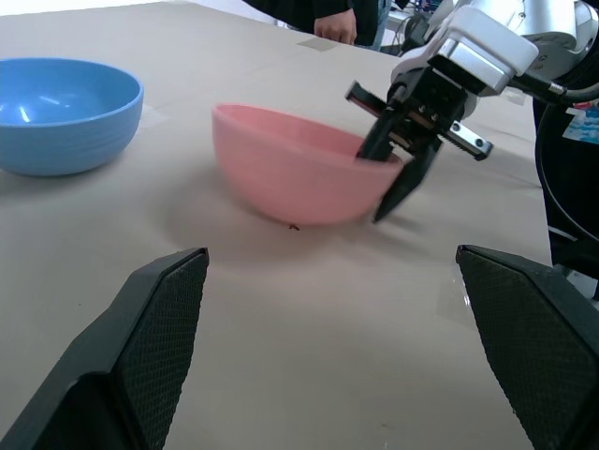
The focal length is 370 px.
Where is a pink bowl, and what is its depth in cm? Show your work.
Position in the image: (292, 185)
Opposite edges: (215, 146), (381, 196)
Span in pixels = √((381 − 215)² + (196 − 146)²) = 173 px
True span ≈ 11.3 cm
Distance from the camera = focal length × true span ÷ span in pixels = 370 × 11.3 ÷ 173 = 24.2 cm
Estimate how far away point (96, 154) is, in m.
0.266
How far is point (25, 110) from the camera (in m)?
0.313
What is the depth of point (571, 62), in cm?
28.7
